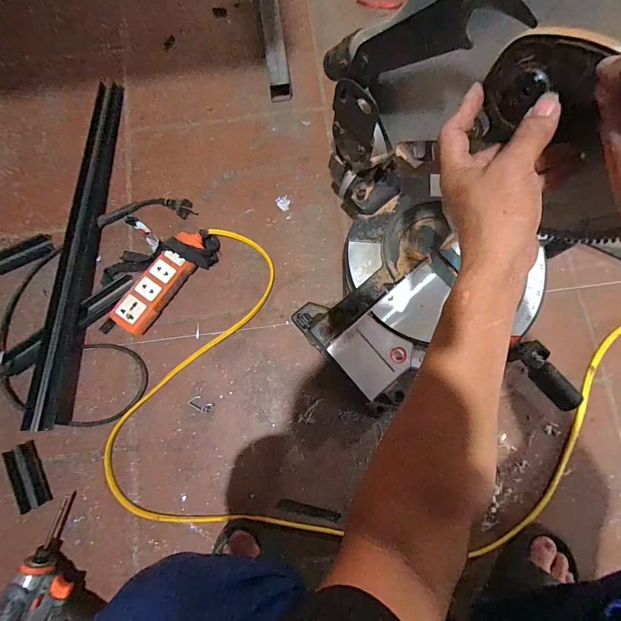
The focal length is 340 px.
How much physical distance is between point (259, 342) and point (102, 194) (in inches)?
16.37

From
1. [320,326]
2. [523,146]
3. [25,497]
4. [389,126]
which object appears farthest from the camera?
[25,497]

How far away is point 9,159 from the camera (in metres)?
0.653

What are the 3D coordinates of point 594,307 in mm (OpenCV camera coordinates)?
(503, -5, 602)

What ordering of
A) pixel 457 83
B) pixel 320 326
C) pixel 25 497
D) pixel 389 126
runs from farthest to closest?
pixel 25 497 → pixel 320 326 → pixel 389 126 → pixel 457 83

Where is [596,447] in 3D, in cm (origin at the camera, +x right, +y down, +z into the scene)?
(47.8, 23.0, 56.8)

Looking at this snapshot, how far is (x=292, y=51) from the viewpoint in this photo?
72.0 centimetres

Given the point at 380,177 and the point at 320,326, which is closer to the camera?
the point at 320,326

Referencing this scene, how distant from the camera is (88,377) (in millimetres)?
573

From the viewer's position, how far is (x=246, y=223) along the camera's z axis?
0.643m

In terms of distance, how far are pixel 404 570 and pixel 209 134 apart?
750mm

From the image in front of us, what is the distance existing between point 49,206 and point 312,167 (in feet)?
1.704

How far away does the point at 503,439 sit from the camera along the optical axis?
55.9 cm

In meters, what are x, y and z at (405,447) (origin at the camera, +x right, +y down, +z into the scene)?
(0.072, 0.104, 0.258)

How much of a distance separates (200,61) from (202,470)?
0.804m

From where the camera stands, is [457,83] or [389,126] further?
[389,126]

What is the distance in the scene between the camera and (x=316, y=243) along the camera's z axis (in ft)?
2.076

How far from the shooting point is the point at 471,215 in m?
0.251

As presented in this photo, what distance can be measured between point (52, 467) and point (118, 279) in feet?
1.094

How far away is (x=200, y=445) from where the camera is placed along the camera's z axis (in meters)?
0.565

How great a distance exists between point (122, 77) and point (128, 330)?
542mm

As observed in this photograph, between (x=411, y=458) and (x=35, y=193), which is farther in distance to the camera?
(x=35, y=193)

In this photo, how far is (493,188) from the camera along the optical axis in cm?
24.1
